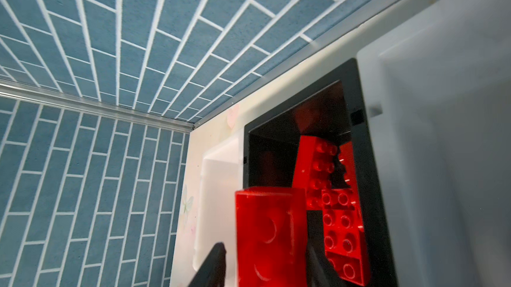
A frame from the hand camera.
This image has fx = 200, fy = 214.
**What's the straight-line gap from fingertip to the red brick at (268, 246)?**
That's about 15 millimeters.

